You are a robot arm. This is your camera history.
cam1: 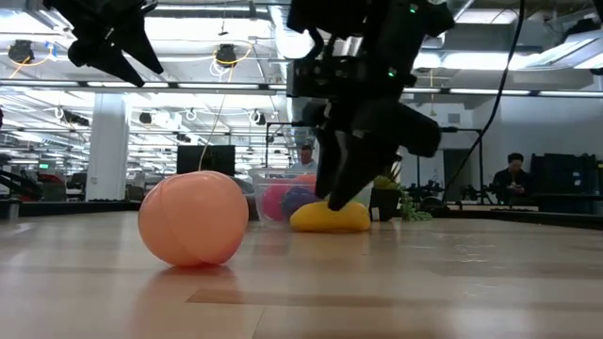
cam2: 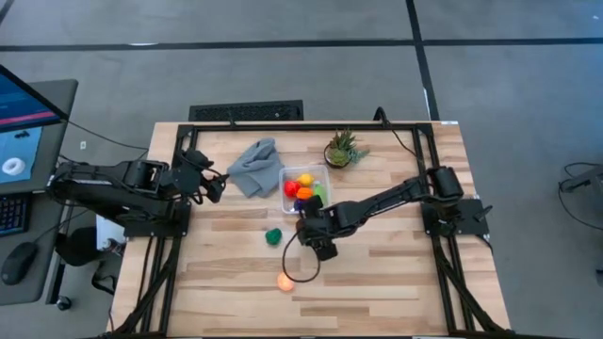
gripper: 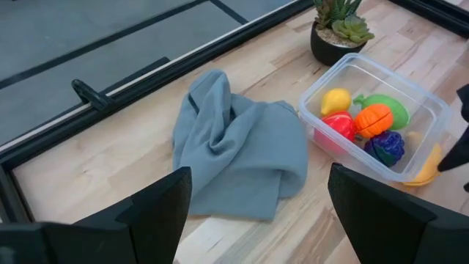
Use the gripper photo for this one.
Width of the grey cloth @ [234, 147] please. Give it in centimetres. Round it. 19cm.
